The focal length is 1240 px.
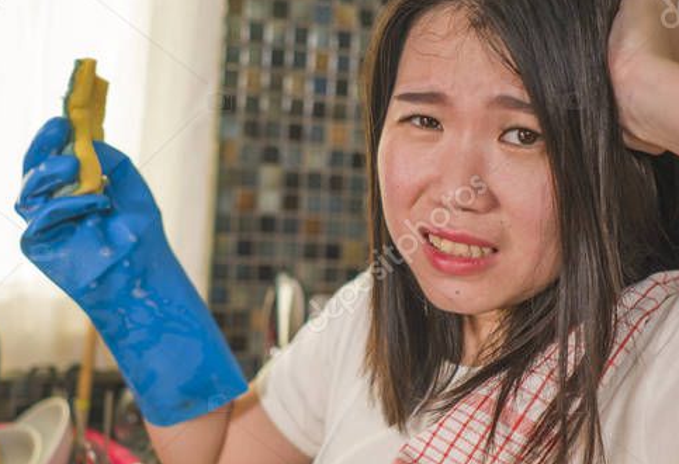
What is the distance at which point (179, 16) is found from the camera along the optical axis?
1.61 metres

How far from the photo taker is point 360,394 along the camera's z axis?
99 cm

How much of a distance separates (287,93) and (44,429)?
0.56 m

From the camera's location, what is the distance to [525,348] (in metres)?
0.86

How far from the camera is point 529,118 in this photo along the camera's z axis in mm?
817

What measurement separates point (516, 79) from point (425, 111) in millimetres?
77

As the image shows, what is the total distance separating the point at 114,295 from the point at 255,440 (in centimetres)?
19

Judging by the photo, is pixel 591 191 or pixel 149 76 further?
pixel 149 76

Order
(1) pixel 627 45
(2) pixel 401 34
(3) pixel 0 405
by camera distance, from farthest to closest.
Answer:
(3) pixel 0 405 → (2) pixel 401 34 → (1) pixel 627 45

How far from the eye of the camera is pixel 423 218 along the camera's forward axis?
0.85m

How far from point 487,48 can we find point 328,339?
341 millimetres

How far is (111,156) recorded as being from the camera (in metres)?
1.07

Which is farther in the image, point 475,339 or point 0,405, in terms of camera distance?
point 0,405

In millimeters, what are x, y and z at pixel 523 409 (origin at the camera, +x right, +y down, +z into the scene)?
(125, 121, 834)

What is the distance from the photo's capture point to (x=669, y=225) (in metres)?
0.90

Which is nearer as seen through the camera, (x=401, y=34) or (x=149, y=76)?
(x=401, y=34)

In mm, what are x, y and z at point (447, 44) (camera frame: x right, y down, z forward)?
(74, -128, 865)

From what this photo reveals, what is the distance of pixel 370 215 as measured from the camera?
1.01 metres

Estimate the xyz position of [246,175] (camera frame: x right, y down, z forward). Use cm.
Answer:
(-12, -8, 167)

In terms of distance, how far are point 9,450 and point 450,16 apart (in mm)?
832

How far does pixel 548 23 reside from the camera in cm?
81

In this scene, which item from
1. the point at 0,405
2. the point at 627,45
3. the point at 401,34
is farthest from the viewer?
the point at 0,405

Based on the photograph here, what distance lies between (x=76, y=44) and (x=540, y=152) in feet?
3.00
